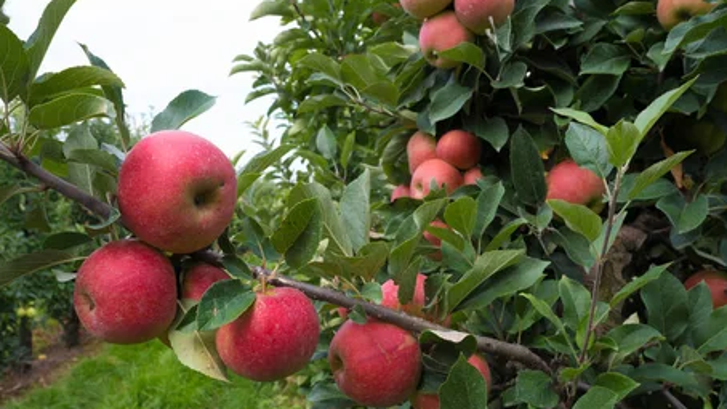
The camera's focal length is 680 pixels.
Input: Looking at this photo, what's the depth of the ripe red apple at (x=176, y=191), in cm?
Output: It's about 41.6 cm away.
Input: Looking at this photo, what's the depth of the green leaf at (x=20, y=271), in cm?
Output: It's about 44.7 cm away.
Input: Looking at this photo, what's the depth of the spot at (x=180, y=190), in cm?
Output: It's about 41.8 cm away.
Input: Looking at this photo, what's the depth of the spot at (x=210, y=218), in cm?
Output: It's about 44.5 cm away.
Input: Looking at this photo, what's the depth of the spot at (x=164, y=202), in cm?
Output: It's about 41.8 cm away.
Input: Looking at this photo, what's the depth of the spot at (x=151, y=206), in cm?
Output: It's about 42.2 cm away.
